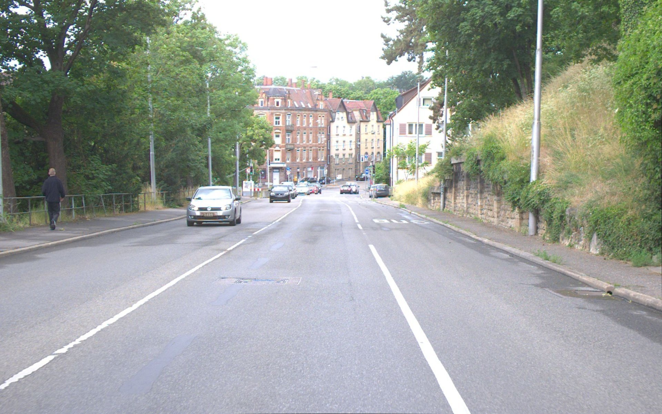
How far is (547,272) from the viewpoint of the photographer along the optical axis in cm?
2135

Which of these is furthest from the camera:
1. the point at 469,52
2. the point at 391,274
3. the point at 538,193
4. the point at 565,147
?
the point at 469,52

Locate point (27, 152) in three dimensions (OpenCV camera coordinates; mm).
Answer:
(-10783, -1783, 42249)

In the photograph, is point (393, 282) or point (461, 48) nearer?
point (393, 282)

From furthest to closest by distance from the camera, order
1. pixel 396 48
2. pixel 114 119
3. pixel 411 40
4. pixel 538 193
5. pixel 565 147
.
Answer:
pixel 396 48, pixel 411 40, pixel 114 119, pixel 565 147, pixel 538 193

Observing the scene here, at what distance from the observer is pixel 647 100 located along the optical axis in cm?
2014

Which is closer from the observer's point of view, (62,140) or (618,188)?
(618,188)

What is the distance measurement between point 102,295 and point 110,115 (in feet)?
97.2

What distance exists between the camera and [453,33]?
52.5 metres

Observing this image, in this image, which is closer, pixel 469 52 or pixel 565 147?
pixel 565 147

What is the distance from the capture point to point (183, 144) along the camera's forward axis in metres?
67.6

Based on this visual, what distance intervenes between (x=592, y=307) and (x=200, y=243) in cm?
1578

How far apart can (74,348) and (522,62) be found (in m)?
43.4

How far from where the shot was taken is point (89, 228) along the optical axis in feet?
118

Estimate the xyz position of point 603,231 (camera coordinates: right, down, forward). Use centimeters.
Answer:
(579, 60, 2494)

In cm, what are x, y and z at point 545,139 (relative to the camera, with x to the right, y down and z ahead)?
(596, -174, 3251)

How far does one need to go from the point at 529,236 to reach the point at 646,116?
12986 mm

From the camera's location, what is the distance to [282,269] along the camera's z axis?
67.5ft

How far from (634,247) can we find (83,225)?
65.4 feet

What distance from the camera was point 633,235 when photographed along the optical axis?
22903 mm

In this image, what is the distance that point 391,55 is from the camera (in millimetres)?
76733

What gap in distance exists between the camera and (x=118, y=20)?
44.5 m

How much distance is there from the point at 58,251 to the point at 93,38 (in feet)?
56.6
